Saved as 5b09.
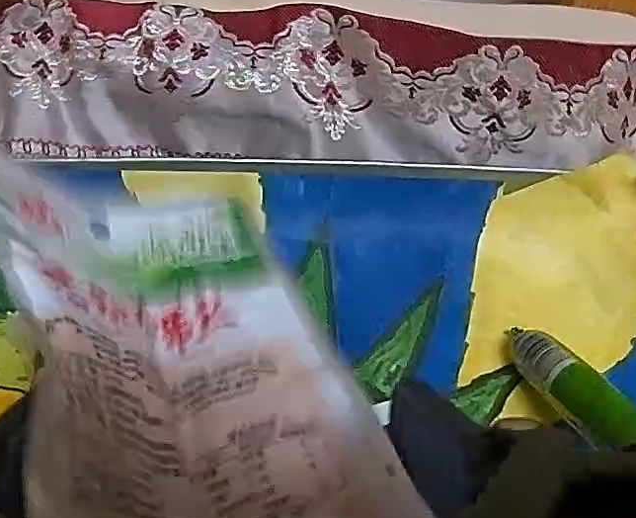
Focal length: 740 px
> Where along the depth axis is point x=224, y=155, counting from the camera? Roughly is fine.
Somewhere near 0.29m.
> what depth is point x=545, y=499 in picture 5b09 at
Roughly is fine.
Point x=545, y=499 in picture 5b09 sits about 0.08m away.
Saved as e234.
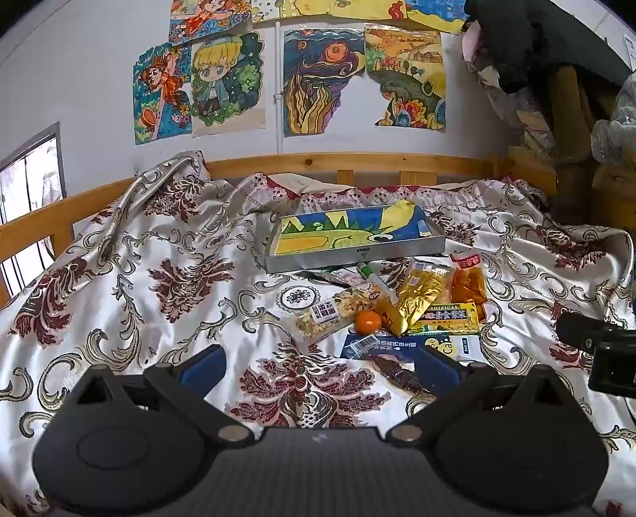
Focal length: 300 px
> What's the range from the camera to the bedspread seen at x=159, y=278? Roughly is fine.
0.42m.
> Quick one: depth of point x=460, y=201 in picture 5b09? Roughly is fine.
Somewhere near 0.29m.
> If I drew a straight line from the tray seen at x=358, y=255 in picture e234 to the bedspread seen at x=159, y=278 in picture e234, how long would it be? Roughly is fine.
About 0.35m apart.
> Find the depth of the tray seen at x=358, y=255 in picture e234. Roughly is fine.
Looks like 0.54m.
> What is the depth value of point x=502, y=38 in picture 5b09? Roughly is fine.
It's 0.28m away.
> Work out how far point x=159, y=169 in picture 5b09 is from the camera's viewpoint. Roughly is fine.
It's 0.28m away.
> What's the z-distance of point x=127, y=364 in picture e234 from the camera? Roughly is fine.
About 0.26m from the camera.
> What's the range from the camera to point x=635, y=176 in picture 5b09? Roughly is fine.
It's about 0.29m away.
